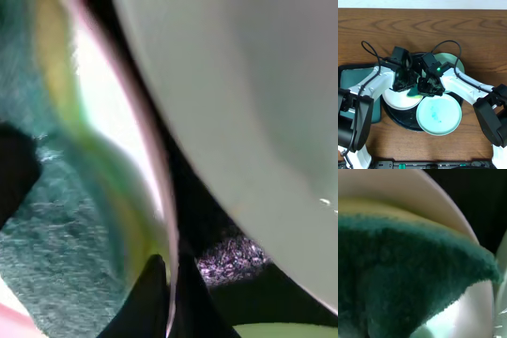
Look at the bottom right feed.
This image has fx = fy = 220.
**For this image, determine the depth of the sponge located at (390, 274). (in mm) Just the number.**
76

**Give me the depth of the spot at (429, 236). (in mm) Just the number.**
78

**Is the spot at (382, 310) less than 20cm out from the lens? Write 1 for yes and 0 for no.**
1

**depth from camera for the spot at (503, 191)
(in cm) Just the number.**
11.3

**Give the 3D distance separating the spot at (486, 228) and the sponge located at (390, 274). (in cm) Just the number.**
6.1

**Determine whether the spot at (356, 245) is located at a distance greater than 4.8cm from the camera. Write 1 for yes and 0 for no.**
1

